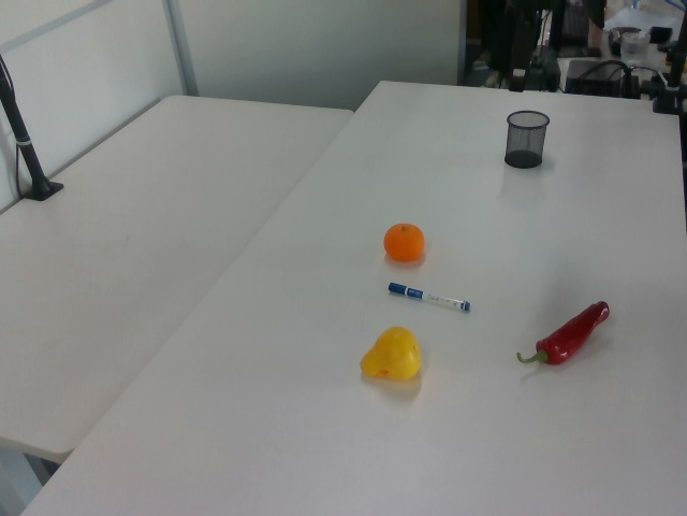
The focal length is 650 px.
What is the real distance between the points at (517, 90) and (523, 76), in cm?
2.2
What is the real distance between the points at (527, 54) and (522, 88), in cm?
6.2
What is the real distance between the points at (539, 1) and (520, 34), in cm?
5.4
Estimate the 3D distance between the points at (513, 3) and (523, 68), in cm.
9.1
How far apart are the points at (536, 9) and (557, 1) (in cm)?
3.6
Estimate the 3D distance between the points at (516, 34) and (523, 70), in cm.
5.6
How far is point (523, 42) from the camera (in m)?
0.919
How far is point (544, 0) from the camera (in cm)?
91.7
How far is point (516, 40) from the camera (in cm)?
92.1
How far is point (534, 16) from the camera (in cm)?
92.9
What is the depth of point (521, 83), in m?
0.964
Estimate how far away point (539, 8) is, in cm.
92.2
